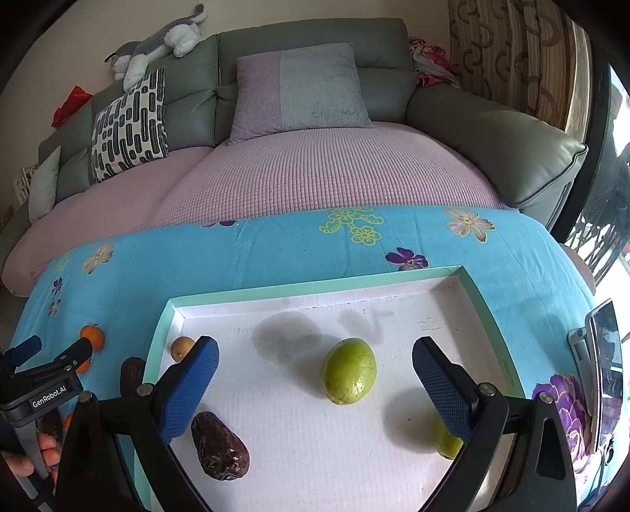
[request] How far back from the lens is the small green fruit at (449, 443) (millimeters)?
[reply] 104 mm
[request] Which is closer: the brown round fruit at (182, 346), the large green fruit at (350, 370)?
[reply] The large green fruit
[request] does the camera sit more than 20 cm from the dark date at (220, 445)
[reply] No
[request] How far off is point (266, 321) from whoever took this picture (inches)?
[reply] 8.4 in
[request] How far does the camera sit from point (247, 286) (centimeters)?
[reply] 24.3 cm
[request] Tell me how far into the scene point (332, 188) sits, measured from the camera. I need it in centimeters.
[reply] 36.9 cm
